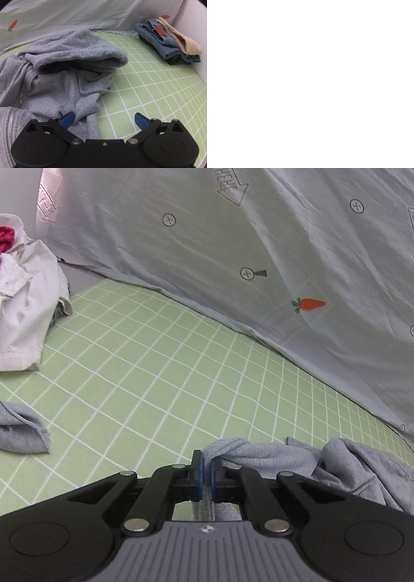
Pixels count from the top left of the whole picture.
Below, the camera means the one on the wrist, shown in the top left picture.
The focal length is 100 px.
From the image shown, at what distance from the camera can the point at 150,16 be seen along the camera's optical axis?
1.251 feet

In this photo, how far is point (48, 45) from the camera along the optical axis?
7.09 inches

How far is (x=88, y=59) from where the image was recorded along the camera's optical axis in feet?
0.564

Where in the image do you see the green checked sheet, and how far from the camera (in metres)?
(148, 90), 0.220 metres

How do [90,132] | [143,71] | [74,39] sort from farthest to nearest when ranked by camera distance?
[143,71]
[74,39]
[90,132]

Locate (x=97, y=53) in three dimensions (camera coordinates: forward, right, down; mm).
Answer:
(141, -13, -57)

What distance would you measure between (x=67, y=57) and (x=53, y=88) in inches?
2.39

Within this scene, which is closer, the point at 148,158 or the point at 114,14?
the point at 148,158

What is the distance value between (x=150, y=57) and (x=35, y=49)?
1.234 ft

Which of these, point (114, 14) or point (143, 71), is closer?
point (143, 71)

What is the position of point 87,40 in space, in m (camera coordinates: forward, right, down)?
(0.201, -0.041, -0.116)

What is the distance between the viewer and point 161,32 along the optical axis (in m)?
0.275

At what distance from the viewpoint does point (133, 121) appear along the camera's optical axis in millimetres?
166

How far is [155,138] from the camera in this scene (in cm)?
5.3

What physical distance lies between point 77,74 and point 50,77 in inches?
2.00

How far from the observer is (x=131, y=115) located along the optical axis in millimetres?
173

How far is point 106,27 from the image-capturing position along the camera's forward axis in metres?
0.426

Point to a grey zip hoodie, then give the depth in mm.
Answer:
[62,72], 159 mm

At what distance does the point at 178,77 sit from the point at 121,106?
0.276m
